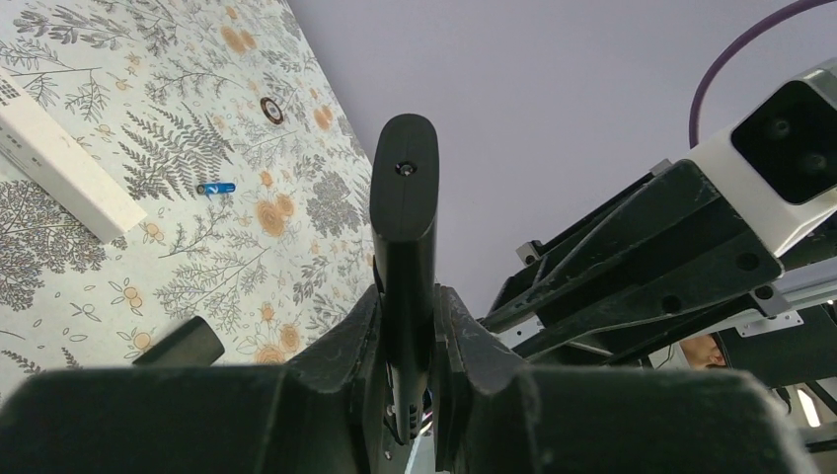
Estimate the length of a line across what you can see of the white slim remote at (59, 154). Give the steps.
Actual size: about 3.7 cm
Opposite edges: (33, 181), (74, 140)
Size in the image = sqrt((74 - 33)^2 + (181 - 140)^2) = 58 px
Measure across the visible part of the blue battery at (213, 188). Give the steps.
Actual size: about 4.1 cm
Opposite edges: (196, 190), (235, 187)
Size in the image = sqrt((235 - 196)^2 + (190 - 187)^2) = 39 px
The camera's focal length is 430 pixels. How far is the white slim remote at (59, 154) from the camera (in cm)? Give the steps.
Depth = focal length * actual size / size in the image = 430 * 3.7 / 58 = 27.4 cm
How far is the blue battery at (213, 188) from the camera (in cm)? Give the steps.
Depth = focal length * actual size / size in the image = 430 * 4.1 / 39 = 45.2 cm
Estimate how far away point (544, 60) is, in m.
0.734
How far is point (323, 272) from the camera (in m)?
0.548
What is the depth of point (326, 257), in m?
0.568
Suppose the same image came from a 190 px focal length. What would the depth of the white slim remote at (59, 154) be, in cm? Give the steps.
Depth = focal length * actual size / size in the image = 190 * 3.7 / 58 = 12.1 cm
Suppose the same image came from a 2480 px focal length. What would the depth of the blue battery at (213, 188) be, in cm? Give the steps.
Depth = focal length * actual size / size in the image = 2480 * 4.1 / 39 = 260.7 cm
